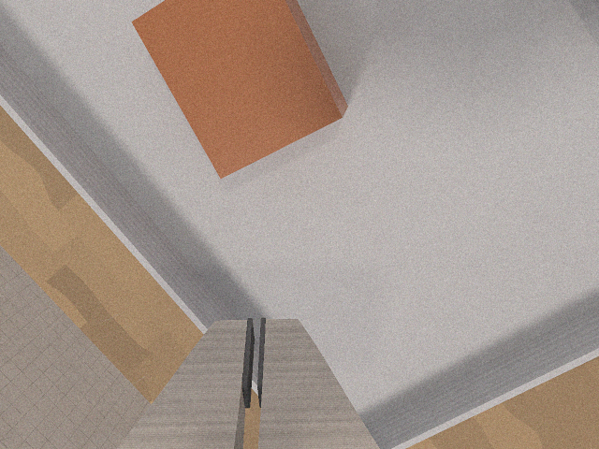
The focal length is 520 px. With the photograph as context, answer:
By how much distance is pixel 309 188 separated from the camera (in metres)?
0.20

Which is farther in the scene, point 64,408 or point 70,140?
point 64,408

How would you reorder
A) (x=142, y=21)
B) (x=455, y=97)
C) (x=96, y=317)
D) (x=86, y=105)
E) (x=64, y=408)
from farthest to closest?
(x=64, y=408) > (x=96, y=317) > (x=86, y=105) > (x=455, y=97) > (x=142, y=21)

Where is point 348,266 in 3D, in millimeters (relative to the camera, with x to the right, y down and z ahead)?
(20, 17, 208)

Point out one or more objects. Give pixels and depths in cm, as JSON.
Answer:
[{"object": "block", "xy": [242, 75], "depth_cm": 16.0}, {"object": "tray", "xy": [364, 210], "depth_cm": 19.9}]

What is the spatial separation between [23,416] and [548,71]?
2.027 feet

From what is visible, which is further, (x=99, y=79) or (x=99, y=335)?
(x=99, y=335)

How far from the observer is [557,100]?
175 mm

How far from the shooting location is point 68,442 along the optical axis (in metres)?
0.60

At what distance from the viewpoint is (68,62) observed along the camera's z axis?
0.645 ft

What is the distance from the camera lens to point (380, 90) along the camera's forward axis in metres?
0.18

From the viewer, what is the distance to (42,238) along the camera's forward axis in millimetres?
229

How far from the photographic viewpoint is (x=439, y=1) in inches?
6.71

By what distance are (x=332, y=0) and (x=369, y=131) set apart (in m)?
0.05

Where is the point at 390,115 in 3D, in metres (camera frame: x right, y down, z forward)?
(0.033, -0.039, 0.185)

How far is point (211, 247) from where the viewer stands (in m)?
0.21

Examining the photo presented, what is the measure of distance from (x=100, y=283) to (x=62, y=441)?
461 mm

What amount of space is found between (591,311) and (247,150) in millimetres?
144
